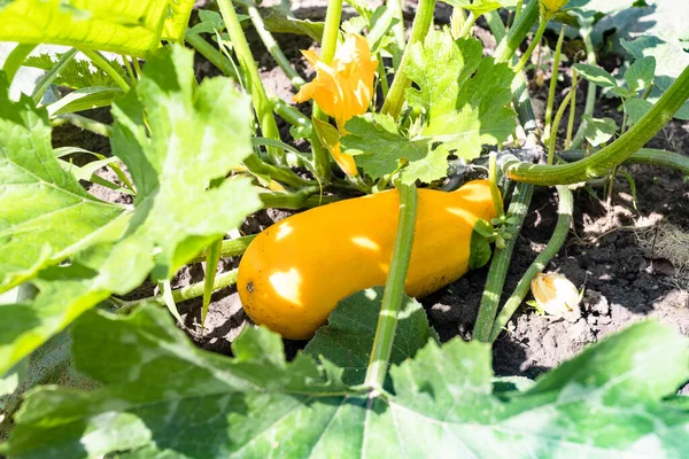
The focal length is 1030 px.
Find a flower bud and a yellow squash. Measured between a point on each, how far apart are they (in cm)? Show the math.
Flower bud: at (555, 294), depth ≈ 89.7 cm
Yellow squash: at (354, 254), depth ≈ 88.6 cm
Offset across the image ≈ 17.8 cm
Depth offset = 89.7 - 88.6 = 1.1 cm
Distance = sqrt(offset across the image^2 + depth offset^2) = sqrt(17.8^2 + 1.1^2) = 17.8 cm
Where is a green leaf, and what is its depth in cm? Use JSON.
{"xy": [362, 334], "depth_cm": 84.3}
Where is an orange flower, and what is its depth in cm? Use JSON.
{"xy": [342, 88], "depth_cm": 82.6}
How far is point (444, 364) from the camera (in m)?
0.663
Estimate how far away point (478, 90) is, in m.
0.793
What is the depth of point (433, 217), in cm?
91.4
